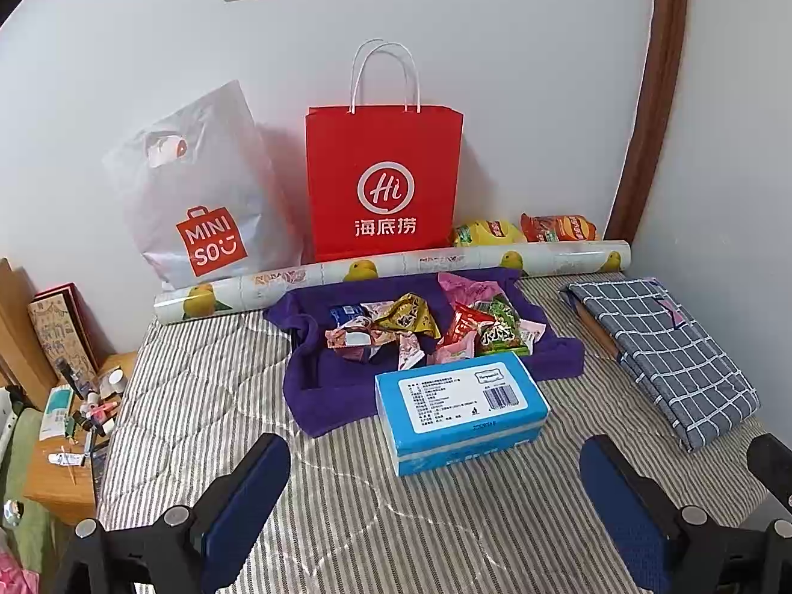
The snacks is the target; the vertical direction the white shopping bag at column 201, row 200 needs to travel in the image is down.
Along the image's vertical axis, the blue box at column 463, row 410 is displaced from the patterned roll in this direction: down.
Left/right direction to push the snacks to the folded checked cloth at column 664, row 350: right.
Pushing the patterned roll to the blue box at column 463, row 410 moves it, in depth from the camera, closer
